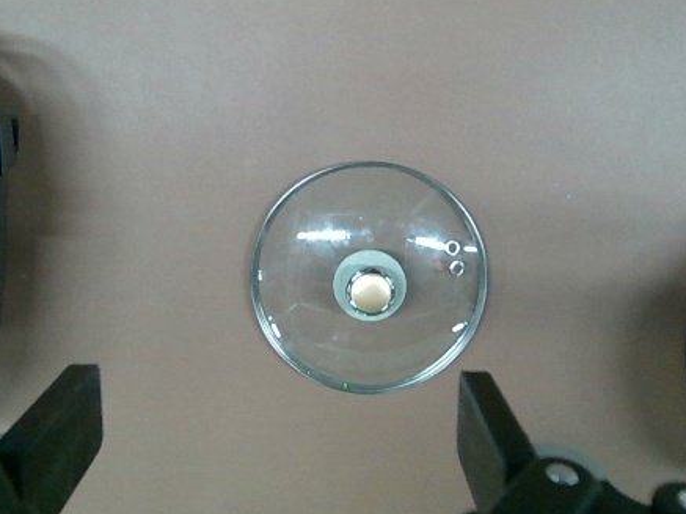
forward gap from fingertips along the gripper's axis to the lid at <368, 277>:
397 mm
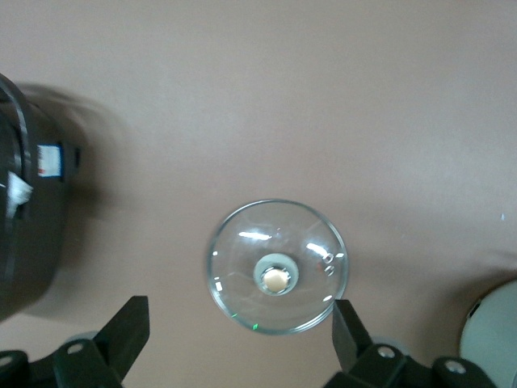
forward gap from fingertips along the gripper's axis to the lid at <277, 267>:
318 mm
